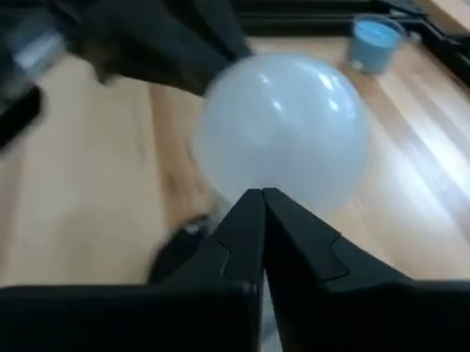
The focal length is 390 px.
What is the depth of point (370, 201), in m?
0.279
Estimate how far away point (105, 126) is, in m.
0.302
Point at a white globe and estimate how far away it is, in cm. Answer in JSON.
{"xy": [281, 134], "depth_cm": 12.4}
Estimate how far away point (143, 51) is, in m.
0.156
